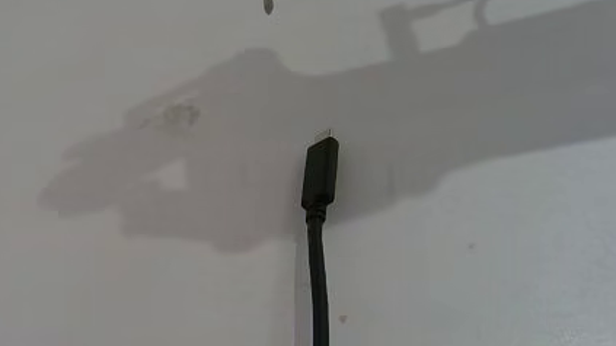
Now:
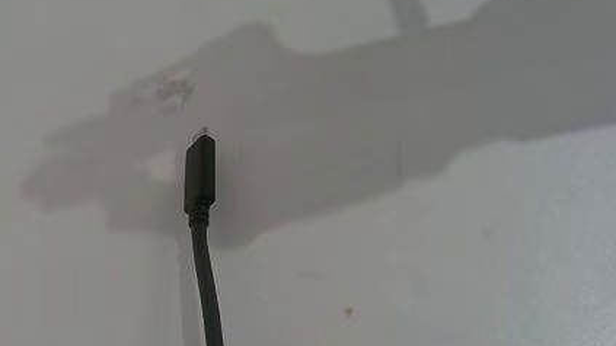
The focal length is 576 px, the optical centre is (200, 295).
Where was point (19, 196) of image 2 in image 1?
[36, 209]
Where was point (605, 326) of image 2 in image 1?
[584, 330]
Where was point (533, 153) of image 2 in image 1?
[518, 170]
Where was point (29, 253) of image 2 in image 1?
[45, 262]
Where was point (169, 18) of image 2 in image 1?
[178, 44]
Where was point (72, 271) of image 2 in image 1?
[85, 278]
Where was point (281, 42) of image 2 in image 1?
[283, 67]
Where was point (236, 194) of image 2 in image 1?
[240, 207]
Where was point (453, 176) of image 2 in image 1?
[443, 191]
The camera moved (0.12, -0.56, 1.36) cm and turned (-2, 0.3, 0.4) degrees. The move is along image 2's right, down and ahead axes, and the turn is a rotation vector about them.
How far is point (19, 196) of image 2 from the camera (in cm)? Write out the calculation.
In image 1: (36, 209)
Lens distortion: small
Corrected for the turn = (36, 209) rotated by (2, -0.3, -0.4) degrees = (31, 189)
Disparity in x = 31 - 19 = 12 px
Pixels from centre = 31 - 200 = -169 px
Depth = (focal length * move right - pixels from centre * move ahead) / disparity = (576 * 0.12 - (-169) * 1.36) / 12 = (69.12 - (-229.84)) / 12 = 298.96 / 12 = 24.9 cm
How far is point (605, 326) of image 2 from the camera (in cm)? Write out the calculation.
In image 1: (584, 330)
Lens distortion: small
Corrected for the turn = (584, 330) rotated by (2, -0.3, -0.4) degrees = (579, 307)
Disparity in x = 579 - 605 = -26 px
Pixels from centre = 579 - 200 = 379 px
Depth = (focal length * move right - pixels from centre * move ahead) / disparity = (576 * 0.12 - 379 * 1.36) / (-26) = (69.12 - 515.44) / (-26) = -446.32 / (-26) = 17.2 cm
